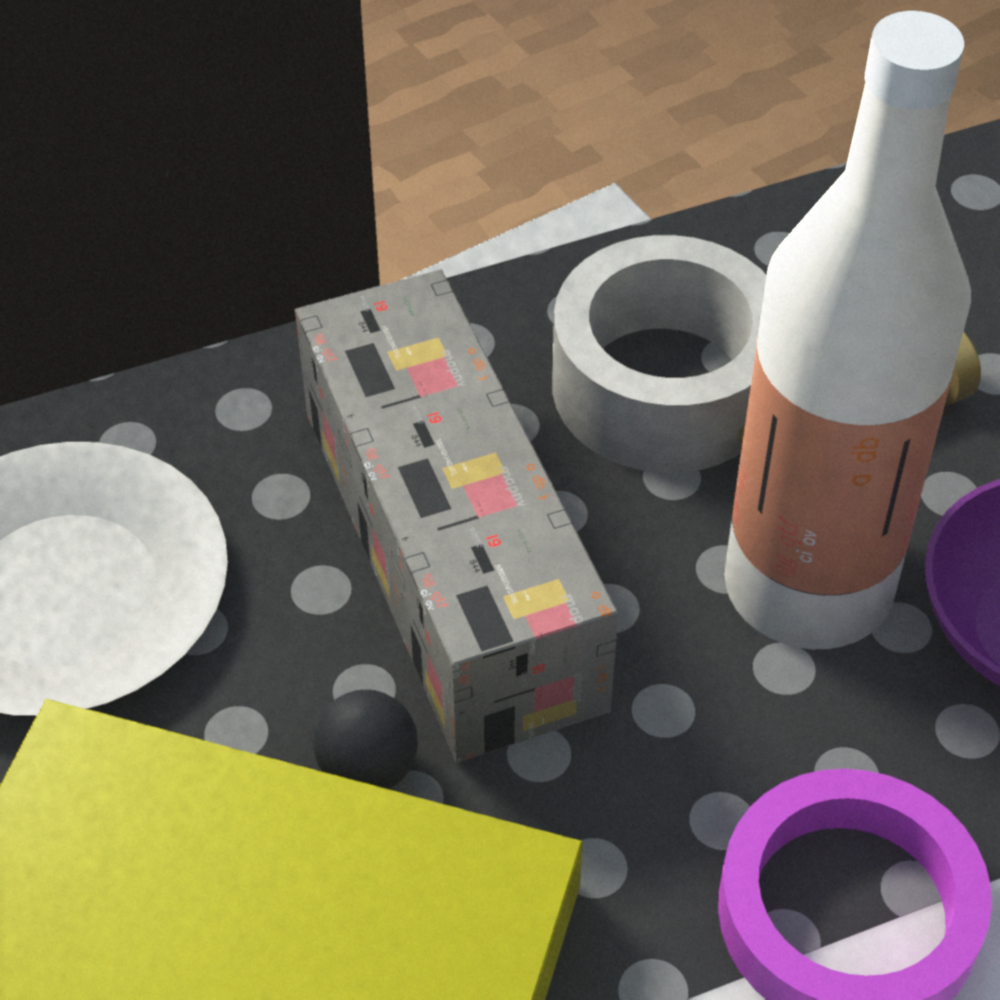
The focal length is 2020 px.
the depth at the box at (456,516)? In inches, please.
32.7 inches.
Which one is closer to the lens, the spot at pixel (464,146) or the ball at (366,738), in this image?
The ball at (366,738).
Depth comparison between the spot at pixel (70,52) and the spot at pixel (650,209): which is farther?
The spot at pixel (650,209).
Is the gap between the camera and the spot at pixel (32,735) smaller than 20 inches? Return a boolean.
False
